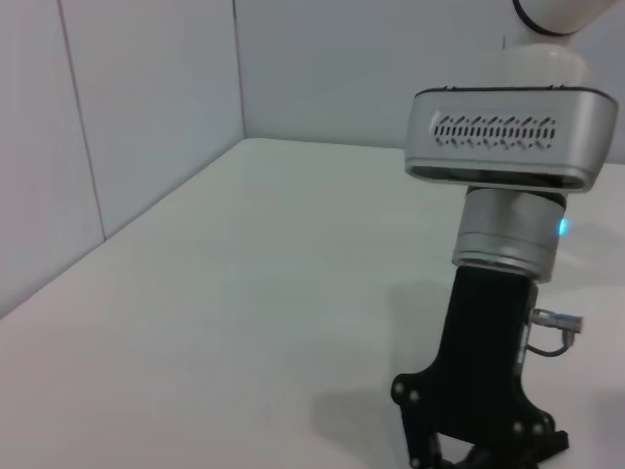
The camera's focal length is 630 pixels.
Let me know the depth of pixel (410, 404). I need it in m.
The camera sees pixel (410, 404) at a depth of 0.362 meters.

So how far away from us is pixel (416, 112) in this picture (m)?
In this image, the depth of pixel (416, 112) is roughly 0.357 meters.

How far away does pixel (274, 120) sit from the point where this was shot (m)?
The camera is separated from pixel (274, 120) by 0.986 meters.

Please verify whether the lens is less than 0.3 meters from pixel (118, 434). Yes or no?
No

